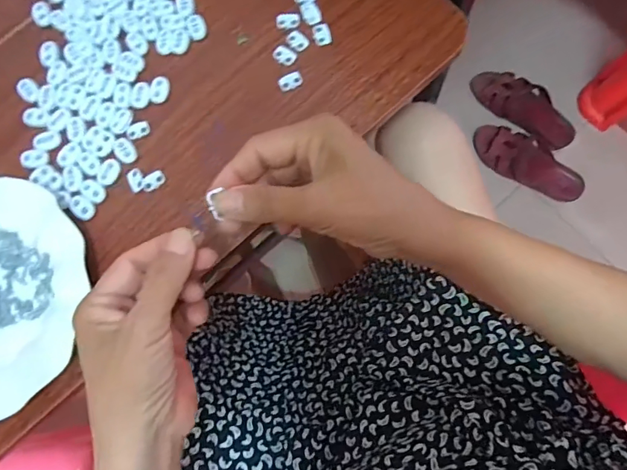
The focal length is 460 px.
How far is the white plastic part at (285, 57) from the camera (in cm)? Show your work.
Edges: (274, 50), (294, 62)
Physical size ≈ 2.0 cm
Size in the image = √((294 − 274)² + (62 − 50)²) = 23 px
Depth = focal length × physical size / size in the image = 460 × 2.0 / 23 = 40.0 cm
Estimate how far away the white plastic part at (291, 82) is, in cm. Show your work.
Edges: (278, 86), (302, 77)
Physical size ≈ 2.1 cm
Size in the image = √((302 − 278)² + (86 − 77)²) = 26 px
Depth = focal length × physical size / size in the image = 460 × 2.1 / 26 = 37.2 cm
